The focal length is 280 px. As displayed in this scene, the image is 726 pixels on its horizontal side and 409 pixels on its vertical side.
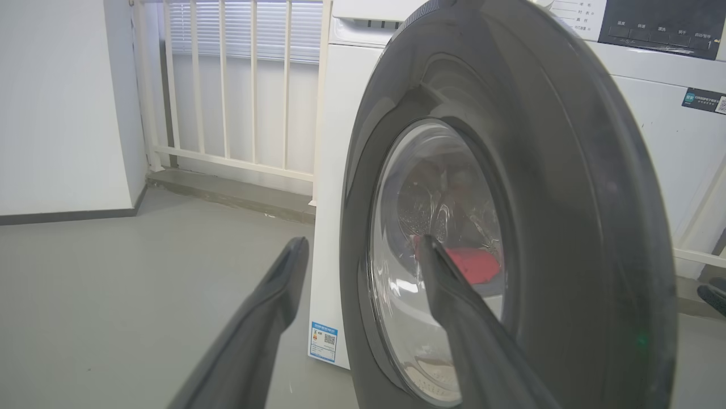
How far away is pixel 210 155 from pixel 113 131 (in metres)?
0.486

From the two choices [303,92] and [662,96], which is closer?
[662,96]

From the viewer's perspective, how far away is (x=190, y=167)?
66.42 inches

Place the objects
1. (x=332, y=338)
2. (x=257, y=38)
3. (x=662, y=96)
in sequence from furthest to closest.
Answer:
(x=257, y=38) → (x=332, y=338) → (x=662, y=96)

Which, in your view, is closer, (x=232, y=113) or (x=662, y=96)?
(x=662, y=96)

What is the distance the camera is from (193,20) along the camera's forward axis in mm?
1364

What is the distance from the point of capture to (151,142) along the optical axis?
1.555 meters

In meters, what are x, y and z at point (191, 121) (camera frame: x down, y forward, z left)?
(-0.552, 1.569, 0.986)

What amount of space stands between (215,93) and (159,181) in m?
0.582

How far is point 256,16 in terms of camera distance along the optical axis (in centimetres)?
128.3

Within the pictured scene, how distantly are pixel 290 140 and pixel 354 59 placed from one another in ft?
3.565

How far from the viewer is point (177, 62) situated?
146.9 centimetres

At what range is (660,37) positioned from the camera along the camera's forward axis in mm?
343

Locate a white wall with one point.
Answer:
(56, 103)

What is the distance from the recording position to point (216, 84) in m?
1.463

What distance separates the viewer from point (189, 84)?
1.496 m

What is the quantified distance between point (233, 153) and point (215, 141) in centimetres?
13.0

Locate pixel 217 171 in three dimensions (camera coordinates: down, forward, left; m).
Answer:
(-0.278, 1.653, 0.875)

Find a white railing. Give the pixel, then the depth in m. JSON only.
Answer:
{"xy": [224, 91], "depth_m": 1.457}
